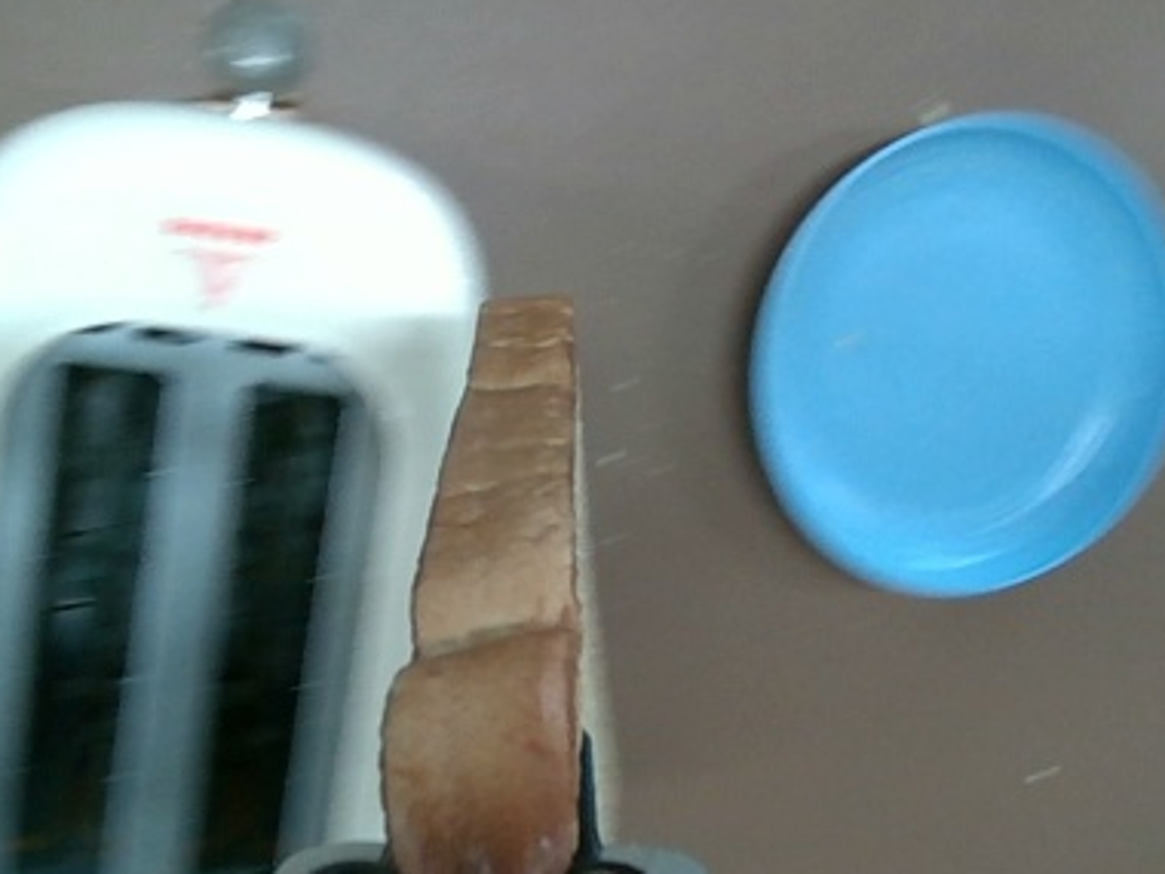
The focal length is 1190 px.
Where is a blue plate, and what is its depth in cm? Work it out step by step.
Location: (973, 357)
Opposite edges: (973, 118), (973, 593)
Size in the image = 593 - 118 = 475 px
Real size ≈ 19.9 cm
Distance from the camera = focal length * real size / size in the image = 1190 * 19.9 / 475 = 49.9 cm
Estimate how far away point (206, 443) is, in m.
0.276
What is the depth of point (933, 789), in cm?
53.9
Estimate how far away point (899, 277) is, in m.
0.487
